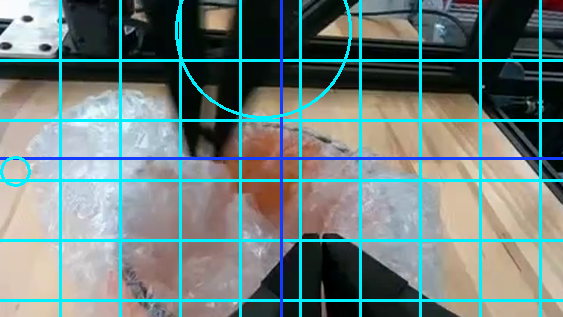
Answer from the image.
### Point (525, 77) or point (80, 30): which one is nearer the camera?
Point (80, 30).

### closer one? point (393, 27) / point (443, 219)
Point (443, 219).

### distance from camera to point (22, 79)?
About 34.1cm.

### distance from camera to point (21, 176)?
About 26.0cm.

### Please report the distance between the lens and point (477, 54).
About 37.9cm.

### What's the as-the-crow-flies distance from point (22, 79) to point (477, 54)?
About 41.3cm.

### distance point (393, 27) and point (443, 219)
About 31.5cm.

